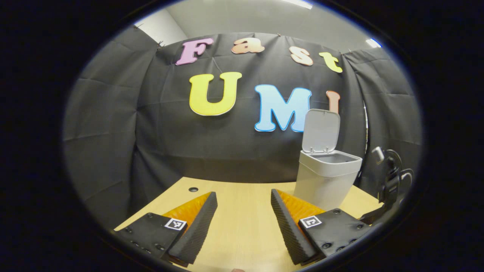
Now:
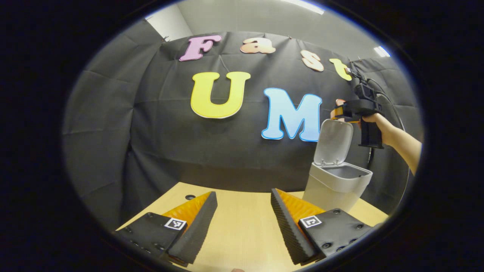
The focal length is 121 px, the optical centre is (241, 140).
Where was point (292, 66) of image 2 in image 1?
[281, 63]
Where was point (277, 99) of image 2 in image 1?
[268, 94]
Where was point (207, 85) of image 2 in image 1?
[203, 86]
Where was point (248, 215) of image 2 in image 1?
[246, 203]
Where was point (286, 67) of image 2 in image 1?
[275, 64]
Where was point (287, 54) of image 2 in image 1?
[276, 51]
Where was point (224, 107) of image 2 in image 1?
[220, 105]
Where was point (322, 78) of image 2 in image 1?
[312, 71]
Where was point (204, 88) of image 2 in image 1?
[201, 89]
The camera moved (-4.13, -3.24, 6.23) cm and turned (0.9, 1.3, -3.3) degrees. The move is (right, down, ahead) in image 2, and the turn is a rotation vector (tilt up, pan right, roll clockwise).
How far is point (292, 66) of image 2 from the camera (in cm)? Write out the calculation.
In image 1: (281, 63)
Lens distortion: too large to triangulate
Depth ≈ 63.3 cm
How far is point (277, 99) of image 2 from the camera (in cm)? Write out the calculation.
In image 1: (268, 94)
Lens distortion: too large to triangulate
Depth ≈ 63.9 cm
